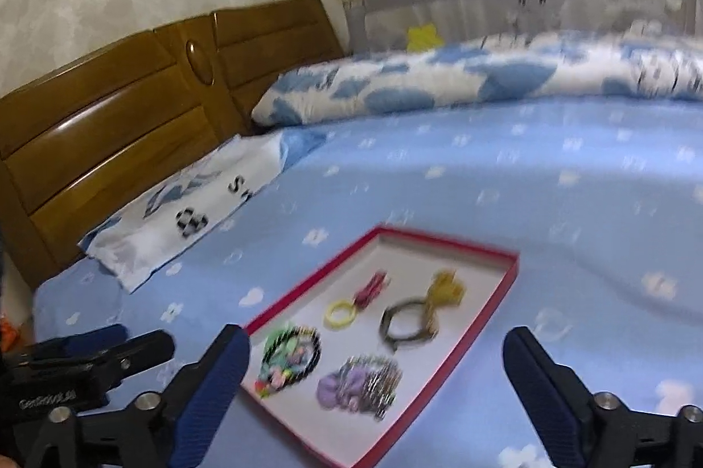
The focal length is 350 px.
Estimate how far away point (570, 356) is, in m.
0.26
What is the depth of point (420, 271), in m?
0.42
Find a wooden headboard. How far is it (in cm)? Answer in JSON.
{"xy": [133, 120], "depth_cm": 86.9}
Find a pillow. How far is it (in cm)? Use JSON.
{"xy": [187, 204], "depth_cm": 70.7}
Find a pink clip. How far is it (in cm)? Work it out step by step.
Location: (377, 284)
Endpoints: (355, 307), (387, 273)
Span in the image = √((387 − 355)² + (307 − 273)²) = 47 px
Physical span ≈ 5.7 cm
Distance from the camera = focal length × physical span ÷ span in the image = 350 × 5.7 ÷ 47 = 42.4 cm
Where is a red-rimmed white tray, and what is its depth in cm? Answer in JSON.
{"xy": [352, 443], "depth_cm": 24.7}
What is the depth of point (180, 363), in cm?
36.4
